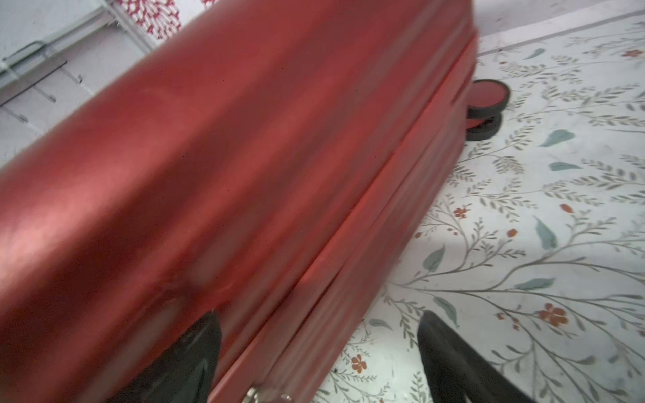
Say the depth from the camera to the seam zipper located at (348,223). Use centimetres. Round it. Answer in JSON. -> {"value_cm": 14}
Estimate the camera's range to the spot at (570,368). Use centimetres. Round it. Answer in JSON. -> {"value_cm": 16}
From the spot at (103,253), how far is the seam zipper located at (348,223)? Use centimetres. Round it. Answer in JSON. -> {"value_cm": 11}
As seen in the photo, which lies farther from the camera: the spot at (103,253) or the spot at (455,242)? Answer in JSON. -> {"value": "spot at (455,242)"}
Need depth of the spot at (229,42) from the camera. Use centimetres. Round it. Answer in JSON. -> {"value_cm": 8}
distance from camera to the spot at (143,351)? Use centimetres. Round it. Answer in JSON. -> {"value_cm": 8}
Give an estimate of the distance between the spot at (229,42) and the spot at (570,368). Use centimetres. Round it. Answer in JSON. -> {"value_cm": 28}
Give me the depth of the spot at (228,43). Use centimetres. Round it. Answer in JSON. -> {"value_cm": 8}
